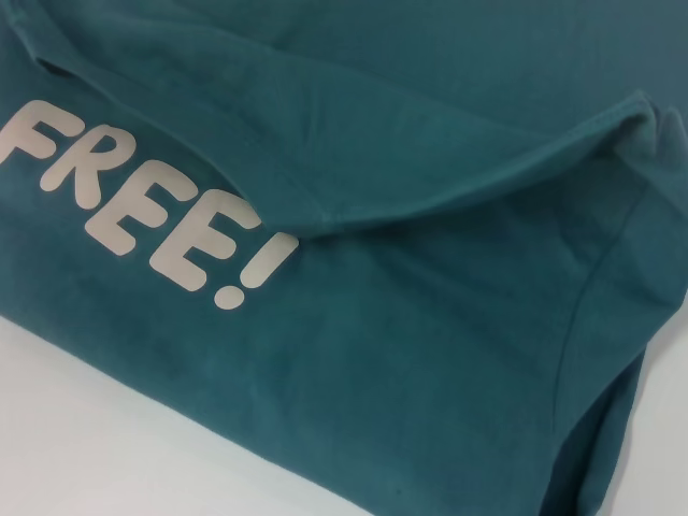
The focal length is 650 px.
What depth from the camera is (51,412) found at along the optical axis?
286 millimetres

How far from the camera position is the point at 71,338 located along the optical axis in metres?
0.298

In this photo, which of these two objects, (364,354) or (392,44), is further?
(392,44)

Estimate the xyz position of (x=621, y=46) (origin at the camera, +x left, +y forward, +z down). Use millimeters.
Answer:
(-149, 363, -118)

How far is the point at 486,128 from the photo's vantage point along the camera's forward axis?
0.310m

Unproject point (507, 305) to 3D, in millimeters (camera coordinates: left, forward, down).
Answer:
(-68, 284, 20)

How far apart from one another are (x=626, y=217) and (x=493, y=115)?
0.094 metres

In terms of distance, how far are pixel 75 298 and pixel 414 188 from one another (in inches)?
6.51

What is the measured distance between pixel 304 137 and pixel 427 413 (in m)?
0.146

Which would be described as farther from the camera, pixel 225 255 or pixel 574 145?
pixel 225 255

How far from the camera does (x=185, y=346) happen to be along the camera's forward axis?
0.290m

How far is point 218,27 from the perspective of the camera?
38.0 cm

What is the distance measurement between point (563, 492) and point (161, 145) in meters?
0.252

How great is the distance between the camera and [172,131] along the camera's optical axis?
12.96 inches

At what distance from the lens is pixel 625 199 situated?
27.8 centimetres

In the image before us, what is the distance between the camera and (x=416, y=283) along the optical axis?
0.294 meters

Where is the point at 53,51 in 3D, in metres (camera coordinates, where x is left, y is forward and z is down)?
(0.160, 0.353, -0.112)

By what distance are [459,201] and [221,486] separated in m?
0.153

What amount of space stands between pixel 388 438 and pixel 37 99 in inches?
10.50

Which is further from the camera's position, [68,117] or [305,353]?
[68,117]

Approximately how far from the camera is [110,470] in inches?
10.76
